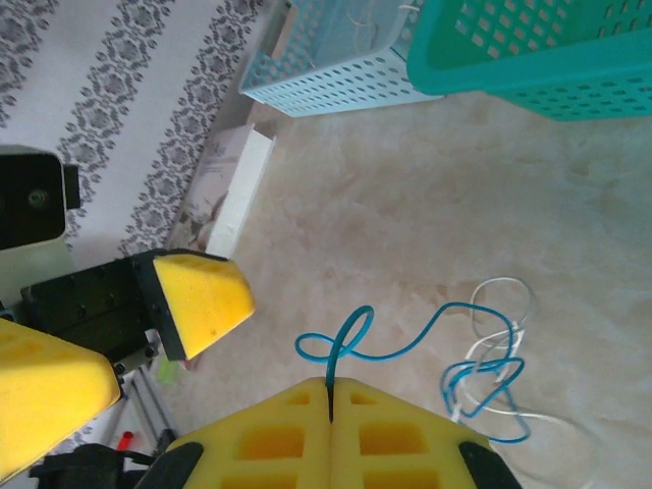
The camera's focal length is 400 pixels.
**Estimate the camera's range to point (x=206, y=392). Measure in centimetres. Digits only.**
50.3

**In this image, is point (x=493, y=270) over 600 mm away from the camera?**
no

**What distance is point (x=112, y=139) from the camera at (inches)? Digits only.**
25.3

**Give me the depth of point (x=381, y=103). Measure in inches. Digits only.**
15.8

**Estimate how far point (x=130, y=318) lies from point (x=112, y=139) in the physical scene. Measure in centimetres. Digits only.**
53.6

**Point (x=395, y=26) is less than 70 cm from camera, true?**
yes

